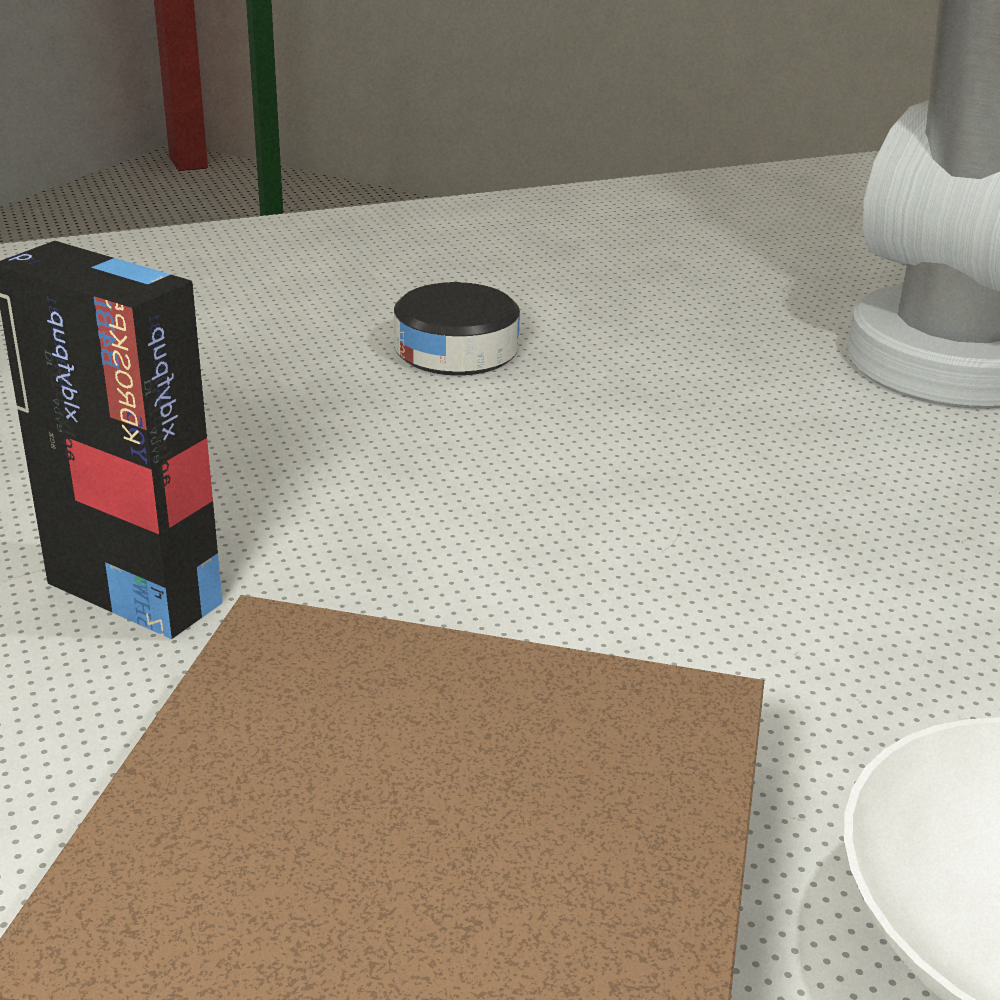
Along the camera's viewing axis, the box at (x=114, y=432) is 60.0 cm out.
In this photo, of point (x=59, y=328) and the can at (x=456, y=328), the one closer to the camera is point (x=59, y=328).
Between point (x=206, y=132) and point (x=422, y=890), the one more in the foreground is point (x=422, y=890).
The distance from the camera to point (x=117, y=608) exceeds that to point (x=958, y=793) by 11.6 cm.
The distance from the box at (x=114, y=432) to the can at (x=456, y=328) is 32.7 cm.
Between point (x=958, y=793) and point (x=675, y=210), the distance is 75.7 cm.
In the real scene, point (x=206, y=132) and point (x=59, y=328) are separated by 356.9 cm, point to point.
